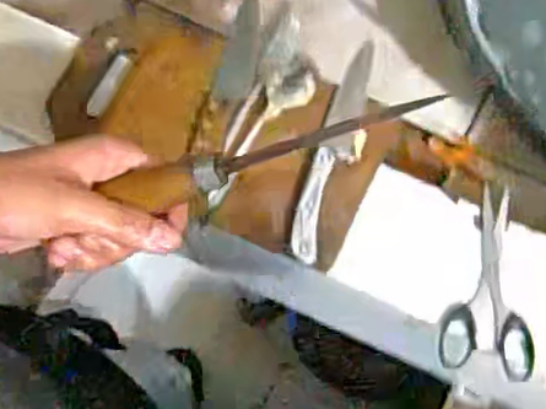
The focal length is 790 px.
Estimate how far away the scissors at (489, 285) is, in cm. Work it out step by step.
Opposite edges: (505, 186), (505, 375)
Physical size parallel to the image plane ≈ 15.5 cm
Size in the image = 375 − 186 = 189 px
Distance = focal length × physical size ÷ size in the image = 790 × 15.5 ÷ 189 = 64.8 cm
